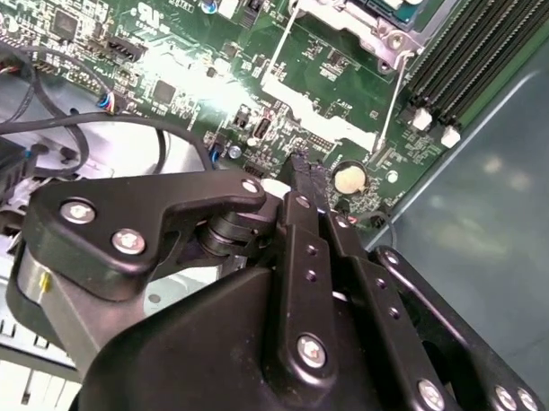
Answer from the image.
Between point 90,334 and point 25,27, the nearer to the camera turns out to be point 90,334.
The image puts point 164,222 at a depth of 0.08 m.
From the lens, point 507,94 is about 0.19 m away.
The direct distance between point 25,27 and point 90,334 works out to 0.20 m.
By my estimate, point 319,106 is 0.20 m from the camera.
Measured from the camera, point 68,81 is 0.20 m away.
The z-distance from the camera to point 418,35 is 0.18 m.
